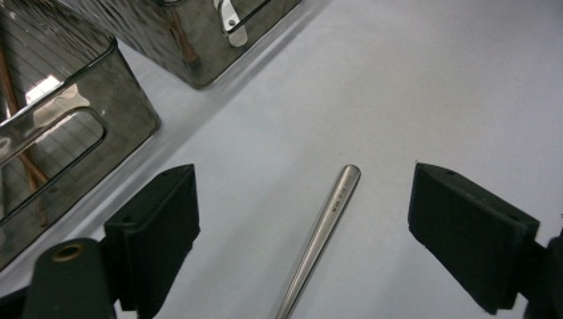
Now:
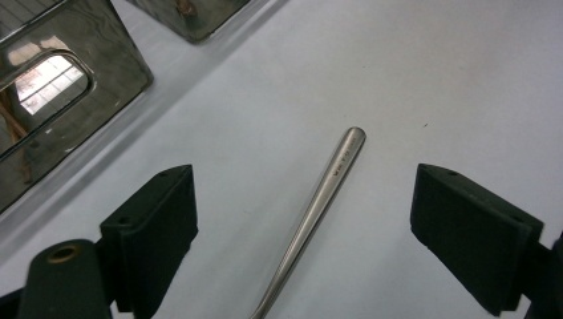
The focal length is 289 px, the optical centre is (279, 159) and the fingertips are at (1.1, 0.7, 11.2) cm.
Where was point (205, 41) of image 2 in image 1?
[208, 87]
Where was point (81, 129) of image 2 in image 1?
[94, 173]
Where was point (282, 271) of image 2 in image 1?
[290, 297]
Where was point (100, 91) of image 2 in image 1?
[113, 137]
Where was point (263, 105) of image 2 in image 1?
[264, 146]
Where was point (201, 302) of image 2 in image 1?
out of view
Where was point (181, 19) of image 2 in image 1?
[187, 68]
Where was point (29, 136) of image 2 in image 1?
[49, 182]
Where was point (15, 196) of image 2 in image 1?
[31, 238]
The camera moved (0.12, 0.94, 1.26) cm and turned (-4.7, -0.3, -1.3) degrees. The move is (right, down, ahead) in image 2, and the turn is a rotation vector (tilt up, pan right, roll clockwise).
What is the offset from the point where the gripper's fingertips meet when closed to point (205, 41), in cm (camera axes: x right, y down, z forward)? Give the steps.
Match in image 1: (208, 87)
Lens distortion: small
Without the rotation = (208, 87) rotated by (4.7, 0.3, 1.3) degrees = (210, 60)
Disparity in y = 60 − 41 = 19 px
Pixels from centre = 60 − 159 = -99 px
Depth = (focal length × move down − pixels from centre × move ahead) ÷ disparity = (289 × 0.94 − (-99) × 1.26) ÷ 19 = (271.66 − (-124.74)) ÷ 19 = 396.4 ÷ 19 = 20.9 cm
Right of the camera ≈ -5.5 cm
Down from the camera ≈ -8.6 cm
From the fingertips = (right, down, depth) − fingertips = (-5.5, -8.6, 20.9) − (1.1, 0.7, 11.2) = (-6.6, -9.3, 9.7) cm
Between the fingers? no
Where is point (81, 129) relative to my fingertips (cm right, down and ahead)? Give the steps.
Match in image 1: (94, 173)
Lens distortion: small
Without the rotation = (94, 173) rotated by (4.7, 0.3, 1.3) degrees = (96, 145)
Disparity in y = 145 − 129 = 16 px
Pixels from centre = 145 − 159 = -14 px
Depth = (focal length × move down − pixels from centre × move ahead) ÷ disparity = (289 × 0.94 − (-14) × 1.26) ÷ 16 = (271.66 − (-17.64)) ÷ 16 = 289.3 ÷ 16 = 18.1 cm
Right of the camera ≈ -12.6 cm
Down from the camera ≈ -1.9 cm
From the fingertips = (right, down, depth) − fingertips = (-12.6, -1.9, 18.1) − (1.1, 0.7, 11.2) = (-13.7, -2.6, 6.9) cm
Between the fingers? no
